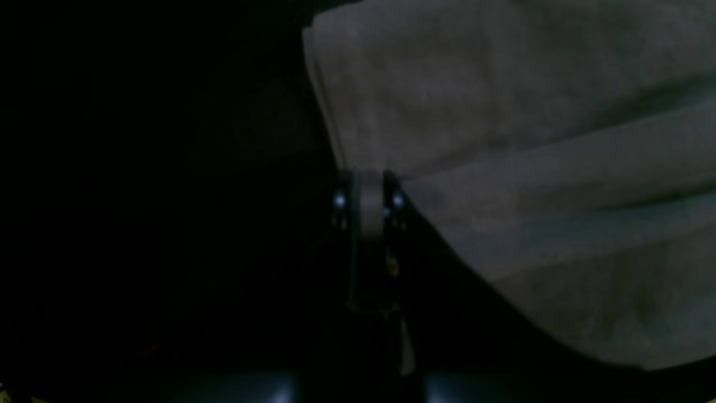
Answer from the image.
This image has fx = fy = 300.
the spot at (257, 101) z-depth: 13.8cm
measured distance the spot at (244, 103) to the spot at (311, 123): 3.5cm
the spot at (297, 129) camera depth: 13.6cm
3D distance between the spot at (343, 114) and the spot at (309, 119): 1.8cm
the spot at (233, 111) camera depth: 14.3cm
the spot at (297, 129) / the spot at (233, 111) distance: 3.4cm
